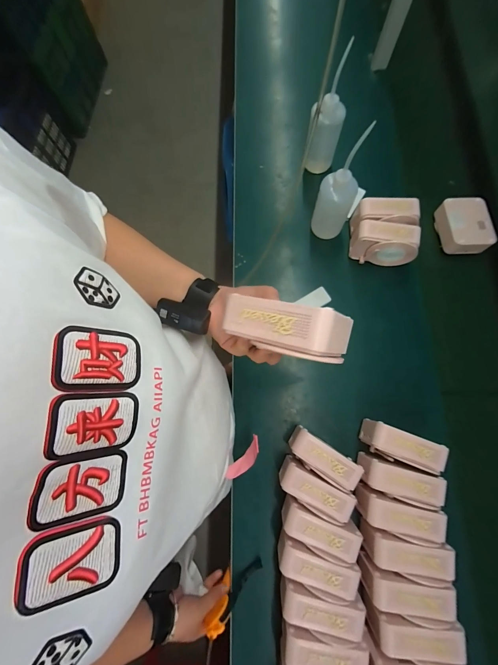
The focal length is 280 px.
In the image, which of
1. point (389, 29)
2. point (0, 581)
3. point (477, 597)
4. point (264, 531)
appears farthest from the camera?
point (389, 29)

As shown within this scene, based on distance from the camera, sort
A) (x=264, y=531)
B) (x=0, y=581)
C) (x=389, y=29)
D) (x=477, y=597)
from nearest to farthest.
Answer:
(x=0, y=581), (x=264, y=531), (x=477, y=597), (x=389, y=29)

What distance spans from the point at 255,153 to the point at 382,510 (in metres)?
0.877

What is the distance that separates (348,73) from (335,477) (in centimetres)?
106.2

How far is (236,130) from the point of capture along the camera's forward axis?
0.888 m

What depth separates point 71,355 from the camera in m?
0.180

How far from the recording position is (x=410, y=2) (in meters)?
0.670

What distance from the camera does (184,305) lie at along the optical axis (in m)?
0.379

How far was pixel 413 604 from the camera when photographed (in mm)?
437

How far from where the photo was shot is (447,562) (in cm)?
44.3

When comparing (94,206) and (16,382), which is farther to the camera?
(94,206)

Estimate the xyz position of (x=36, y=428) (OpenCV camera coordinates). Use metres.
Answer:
(-0.120, 0.054, 0.161)

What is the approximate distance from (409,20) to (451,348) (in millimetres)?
808

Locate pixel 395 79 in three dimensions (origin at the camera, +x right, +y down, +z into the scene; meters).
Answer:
(0.415, -0.714, 0.799)

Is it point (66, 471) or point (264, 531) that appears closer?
point (66, 471)

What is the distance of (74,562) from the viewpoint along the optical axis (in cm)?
17.4

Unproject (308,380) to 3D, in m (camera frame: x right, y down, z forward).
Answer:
(0.132, 0.107, 0.621)

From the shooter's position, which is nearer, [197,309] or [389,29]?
[197,309]

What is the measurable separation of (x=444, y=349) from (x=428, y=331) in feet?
0.171

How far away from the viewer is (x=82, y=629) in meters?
0.173

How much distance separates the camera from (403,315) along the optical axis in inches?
26.99

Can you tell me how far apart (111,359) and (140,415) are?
47 mm

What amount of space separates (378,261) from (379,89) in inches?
22.23
